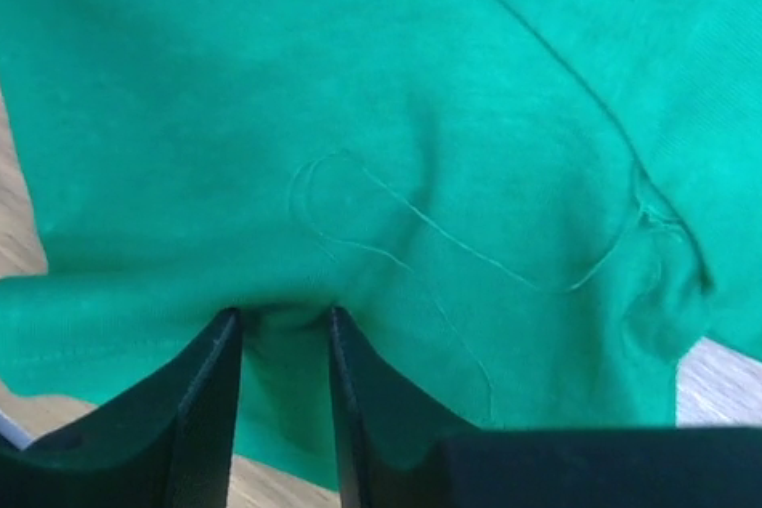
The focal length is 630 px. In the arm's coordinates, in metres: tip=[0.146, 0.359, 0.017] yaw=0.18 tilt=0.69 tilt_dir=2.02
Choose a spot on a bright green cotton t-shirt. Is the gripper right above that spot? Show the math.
Bright green cotton t-shirt: at (483, 101)
Going straight down, the gripper lands at: (284, 319)
Error right in the picture ~ 0.044 m
Error up in the picture ~ 0.050 m
Picture right, in the arm's axes = (cos(yaw), sin(yaw)) = (cos(0.18), sin(0.18)) = (0.984, 0.179)
Picture up, in the arm's axes = (-sin(yaw), cos(yaw)) = (-0.179, 0.984)
Move = error right * picture right + error up * picture up = 0.044 * (0.984, 0.179) + 0.050 * (-0.179, 0.984) = (0.034, 0.057) m
Goal = tip + move = (0.146, 0.359) + (0.034, 0.057) = (0.180, 0.416) m
Distance to move = sqrt(0.034**2 + 0.057**2) = 0.066 m
Lined up (within 0.02 m)? 0.066 >= 0.02, so no
